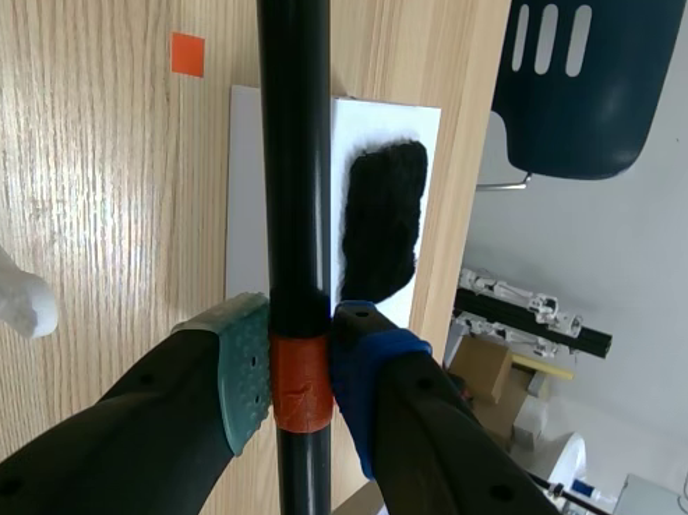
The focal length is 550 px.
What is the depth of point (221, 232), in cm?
33.4
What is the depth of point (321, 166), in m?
0.11
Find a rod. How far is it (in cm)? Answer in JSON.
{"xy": [293, 0], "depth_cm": 9.7}
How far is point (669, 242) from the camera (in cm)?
184.2
